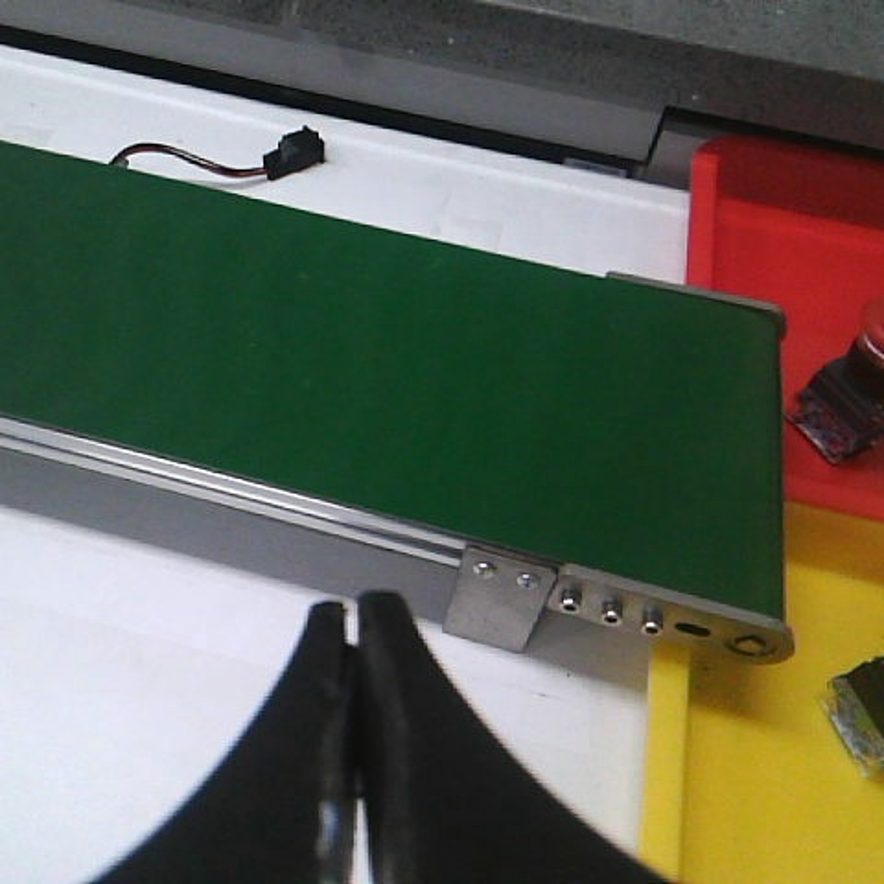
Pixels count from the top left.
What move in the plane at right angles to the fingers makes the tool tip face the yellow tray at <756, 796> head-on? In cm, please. right by 14.8; down by 17.6
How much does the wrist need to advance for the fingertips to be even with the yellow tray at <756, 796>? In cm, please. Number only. 16.5
